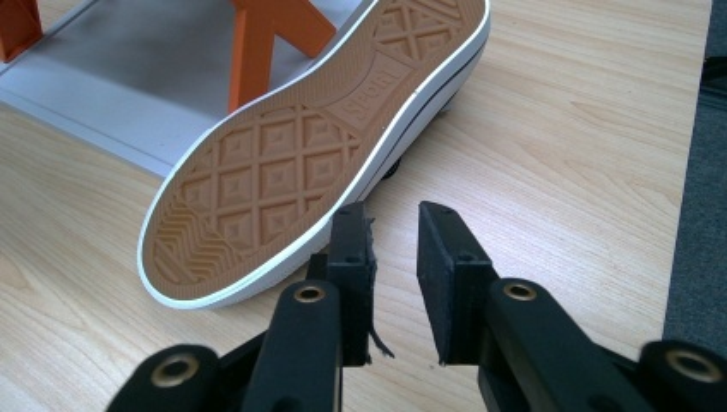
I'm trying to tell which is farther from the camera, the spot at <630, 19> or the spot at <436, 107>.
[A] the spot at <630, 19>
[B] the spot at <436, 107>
[A] the spot at <630, 19>
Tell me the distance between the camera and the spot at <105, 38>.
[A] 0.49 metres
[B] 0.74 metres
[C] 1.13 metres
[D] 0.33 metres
[D] 0.33 metres
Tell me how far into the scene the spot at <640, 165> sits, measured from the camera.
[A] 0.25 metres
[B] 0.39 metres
[A] 0.25 metres
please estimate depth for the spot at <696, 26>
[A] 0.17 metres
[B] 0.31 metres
[B] 0.31 metres
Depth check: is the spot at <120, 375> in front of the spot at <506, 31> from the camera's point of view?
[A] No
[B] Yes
[B] Yes
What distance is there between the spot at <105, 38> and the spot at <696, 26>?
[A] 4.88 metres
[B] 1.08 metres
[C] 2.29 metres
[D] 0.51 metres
[D] 0.51 metres
